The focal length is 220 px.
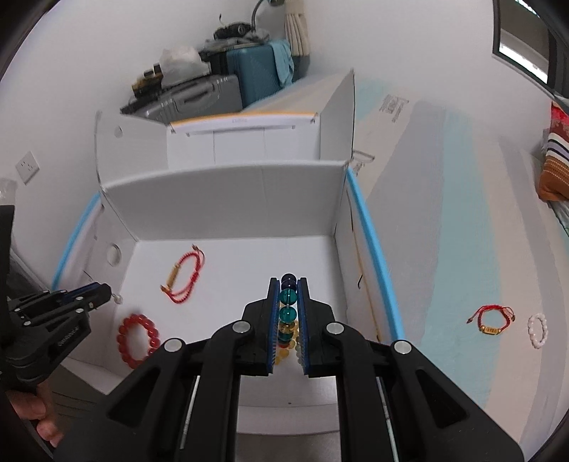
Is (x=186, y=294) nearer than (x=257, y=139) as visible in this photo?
Yes

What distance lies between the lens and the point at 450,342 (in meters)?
0.20

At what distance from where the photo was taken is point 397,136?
0.57 meters

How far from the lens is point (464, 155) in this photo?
51.4 centimetres

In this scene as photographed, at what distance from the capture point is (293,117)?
1.361 ft

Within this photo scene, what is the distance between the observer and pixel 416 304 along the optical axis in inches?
9.28

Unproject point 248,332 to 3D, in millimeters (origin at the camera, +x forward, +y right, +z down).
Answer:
(70, -15, 35)

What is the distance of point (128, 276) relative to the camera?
267mm

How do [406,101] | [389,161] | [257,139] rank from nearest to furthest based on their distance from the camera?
[257,139], [389,161], [406,101]

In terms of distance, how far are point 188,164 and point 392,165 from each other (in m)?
0.46

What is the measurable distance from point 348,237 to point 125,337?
0.31 meters

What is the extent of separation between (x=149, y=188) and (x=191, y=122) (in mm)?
259

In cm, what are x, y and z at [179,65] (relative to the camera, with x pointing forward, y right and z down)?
(53.9, -39.8, -59.4)

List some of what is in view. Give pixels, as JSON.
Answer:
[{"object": "red bead bracelet", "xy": [137, 339]}, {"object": "folded blanket", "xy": [555, 160]}, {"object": "multicoloured bead bracelet", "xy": [288, 302]}, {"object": "white bead bracelet", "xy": [538, 331]}]

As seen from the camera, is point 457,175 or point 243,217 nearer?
point 243,217

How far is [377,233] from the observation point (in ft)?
1.04

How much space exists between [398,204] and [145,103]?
81.5 centimetres

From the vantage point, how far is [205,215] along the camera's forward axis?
274mm
